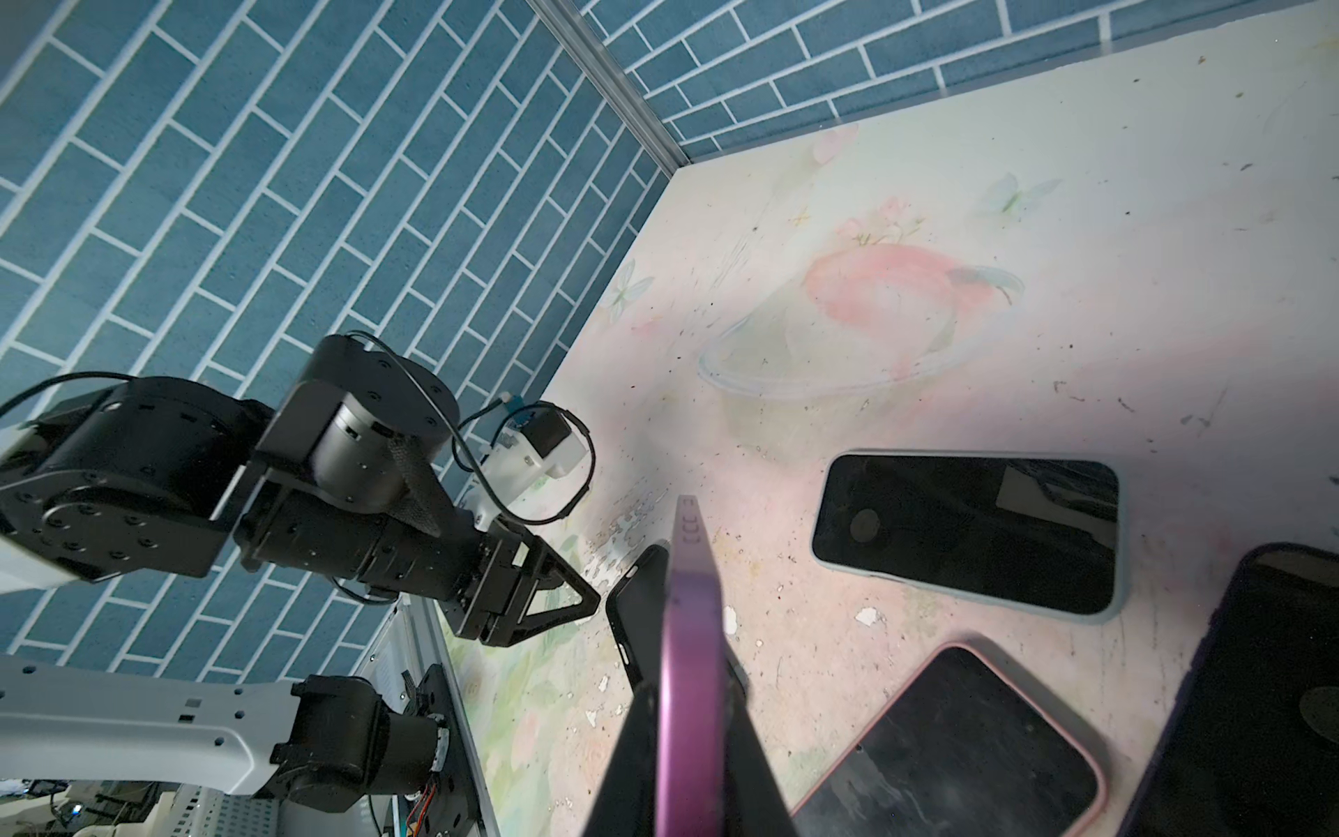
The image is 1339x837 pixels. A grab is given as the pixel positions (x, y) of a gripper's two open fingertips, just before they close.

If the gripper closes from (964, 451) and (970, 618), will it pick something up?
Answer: Yes

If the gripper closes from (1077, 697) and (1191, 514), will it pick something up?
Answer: No

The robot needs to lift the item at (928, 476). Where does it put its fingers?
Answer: [[931, 610], [957, 449]]

